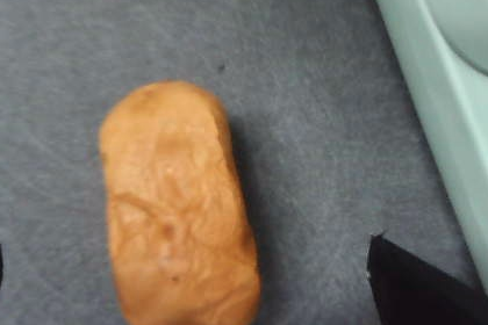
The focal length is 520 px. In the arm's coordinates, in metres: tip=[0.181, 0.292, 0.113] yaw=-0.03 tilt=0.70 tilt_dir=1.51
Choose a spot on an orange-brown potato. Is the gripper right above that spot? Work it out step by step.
Orange-brown potato: pixel (183, 253)
Spot straight below the gripper: (184, 270)
Offset right in the image ≈ -0.001 m
Offset up in the image ≈ 0.005 m
Image right, in the arm's axes = (cos(yaw), sin(yaw)) = (cos(-0.03), sin(-0.03)) = (1.000, -0.030)
Image up, in the arm's axes = (-sin(yaw), cos(yaw)) = (0.030, 1.000)
Move = offset right · image right + offset up · image up = -0.001 · (1.000, -0.030) + 0.005 · (0.030, 1.000) = (-0.001, 0.005) m
Goal = tip + move = (0.181, 0.292) + (-0.001, 0.005) = (0.180, 0.297) m
Distance to move = √((-0.001)² + 0.005²) = 0.005 m
Lined up (within 0.02 m)? 0.005 < 0.02, so yes
